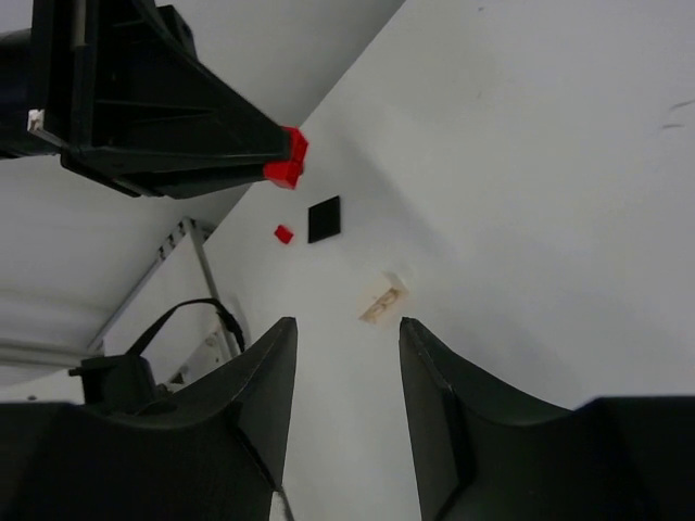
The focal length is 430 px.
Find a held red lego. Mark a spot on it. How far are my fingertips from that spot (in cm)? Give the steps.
Where the fingertips would meet: pixel (347, 328), depth ≈ 14.9 cm
Held red lego: pixel (287, 167), depth ≈ 18.6 cm
Forward = object depth - fingertip depth = 18.6 - 14.9 = 3.7 cm
Right of the fingertips ≈ -2.7 cm
Down from the fingertips ≈ -6.4 cm
Total distance = sqrt(forward^2 + right^2 + down^2) = sqrt(3.7^2 + (-2.7)^2 + (-6.4)^2) = 7.9 cm
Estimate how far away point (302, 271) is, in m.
0.505
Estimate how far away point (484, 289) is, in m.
0.362
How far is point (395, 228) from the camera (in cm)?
43.9
